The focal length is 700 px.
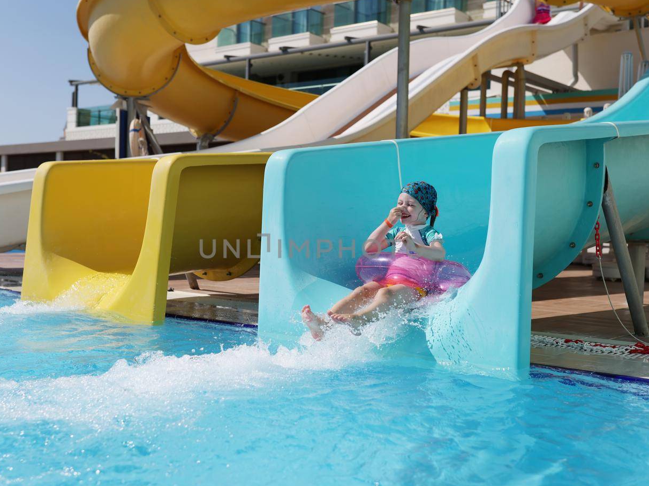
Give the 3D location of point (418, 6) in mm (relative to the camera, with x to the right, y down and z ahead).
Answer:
(2495, -6298, 18715)

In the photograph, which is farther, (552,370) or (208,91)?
(208,91)

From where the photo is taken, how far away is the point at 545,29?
11.5 metres

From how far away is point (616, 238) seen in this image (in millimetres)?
3715

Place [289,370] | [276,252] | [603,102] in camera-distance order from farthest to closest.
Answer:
[603,102] → [276,252] → [289,370]

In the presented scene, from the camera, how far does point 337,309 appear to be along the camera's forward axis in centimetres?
343

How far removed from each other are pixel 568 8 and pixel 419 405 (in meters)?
13.1

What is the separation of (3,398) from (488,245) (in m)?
2.01

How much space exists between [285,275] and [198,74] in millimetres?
6896

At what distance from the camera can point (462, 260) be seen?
4.19 meters

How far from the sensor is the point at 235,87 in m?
11.0

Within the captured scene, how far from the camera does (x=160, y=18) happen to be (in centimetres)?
678

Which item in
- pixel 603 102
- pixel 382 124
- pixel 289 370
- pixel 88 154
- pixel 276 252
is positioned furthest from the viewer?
pixel 88 154

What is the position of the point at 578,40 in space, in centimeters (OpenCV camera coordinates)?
(447, -358, 1243)

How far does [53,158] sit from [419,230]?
22.9 meters

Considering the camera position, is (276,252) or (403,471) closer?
(403,471)

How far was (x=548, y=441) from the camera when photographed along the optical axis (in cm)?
217

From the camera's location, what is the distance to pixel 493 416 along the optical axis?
242 cm

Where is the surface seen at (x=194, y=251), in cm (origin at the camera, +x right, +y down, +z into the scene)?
(-98, 6, 531)

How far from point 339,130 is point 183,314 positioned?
215 inches

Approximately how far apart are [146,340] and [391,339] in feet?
4.55

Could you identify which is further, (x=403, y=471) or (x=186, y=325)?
(x=186, y=325)

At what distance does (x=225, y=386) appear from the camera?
108 inches
